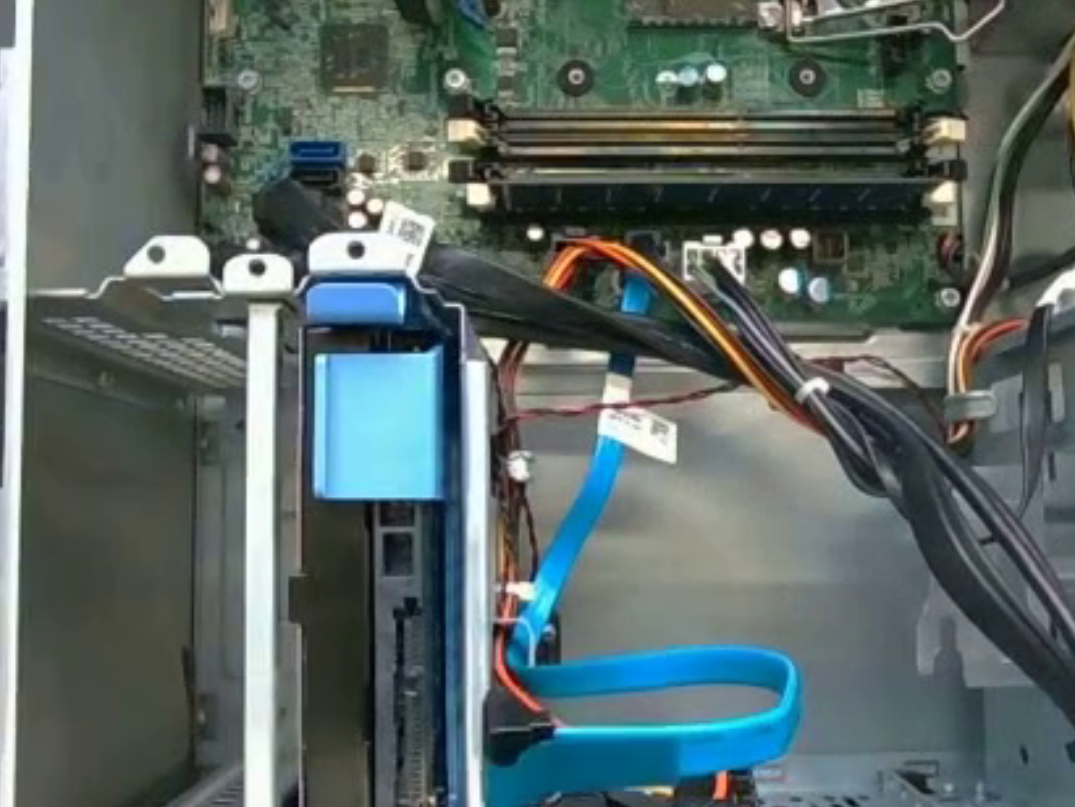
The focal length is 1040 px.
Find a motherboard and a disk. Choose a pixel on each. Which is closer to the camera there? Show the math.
Motherboard: pixel (662, 19), depth ≈ 33.5 cm
Disk: pixel (378, 438), depth ≈ 18.5 cm
Comparison: 18.5 < 33.5
Closer: disk
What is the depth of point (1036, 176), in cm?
34.3
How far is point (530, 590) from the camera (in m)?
0.27
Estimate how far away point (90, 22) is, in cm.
23.9
